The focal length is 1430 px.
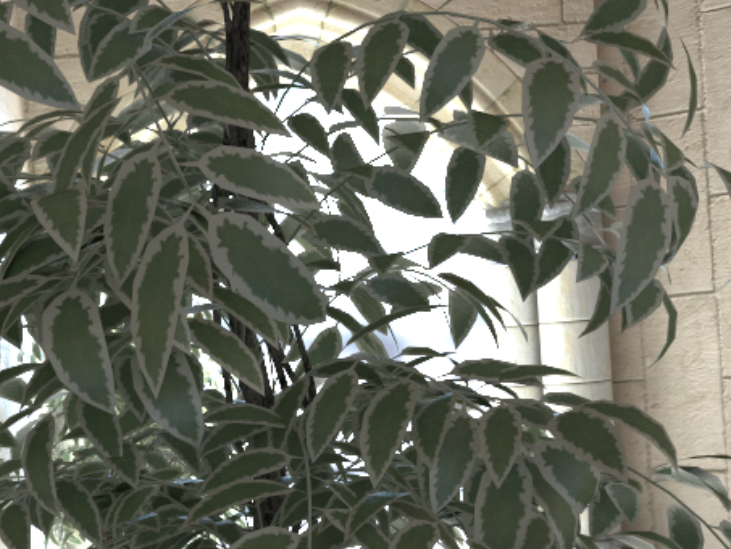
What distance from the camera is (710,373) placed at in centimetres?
544

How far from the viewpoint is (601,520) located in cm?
110

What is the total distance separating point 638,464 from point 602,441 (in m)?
5.02

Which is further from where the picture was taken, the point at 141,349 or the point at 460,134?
the point at 460,134

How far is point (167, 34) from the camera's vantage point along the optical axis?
103cm

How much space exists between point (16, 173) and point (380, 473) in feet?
1.14

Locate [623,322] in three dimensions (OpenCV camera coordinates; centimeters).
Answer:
(17, 3, 96)

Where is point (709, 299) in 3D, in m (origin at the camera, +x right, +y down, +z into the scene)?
(1.28, 0.10, 5.45)

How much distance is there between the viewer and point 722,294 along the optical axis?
5.42 m

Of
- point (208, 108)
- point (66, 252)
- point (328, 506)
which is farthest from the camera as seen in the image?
point (328, 506)

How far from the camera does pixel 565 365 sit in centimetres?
541

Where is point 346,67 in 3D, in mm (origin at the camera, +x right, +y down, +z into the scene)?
(-12, -124, 885)

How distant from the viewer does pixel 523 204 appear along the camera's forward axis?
1190mm

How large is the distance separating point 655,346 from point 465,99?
477 cm

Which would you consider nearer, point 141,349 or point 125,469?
point 141,349

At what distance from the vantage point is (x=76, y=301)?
28.0 inches

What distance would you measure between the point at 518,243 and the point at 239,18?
0.79 ft

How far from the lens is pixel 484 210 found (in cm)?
555

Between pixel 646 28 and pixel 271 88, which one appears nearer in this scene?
pixel 271 88

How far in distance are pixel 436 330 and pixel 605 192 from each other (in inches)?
254

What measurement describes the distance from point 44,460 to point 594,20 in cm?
54

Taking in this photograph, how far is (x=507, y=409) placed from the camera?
80 centimetres

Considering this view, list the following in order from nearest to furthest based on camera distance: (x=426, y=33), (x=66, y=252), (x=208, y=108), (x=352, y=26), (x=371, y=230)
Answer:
(x=66, y=252), (x=208, y=108), (x=426, y=33), (x=371, y=230), (x=352, y=26)
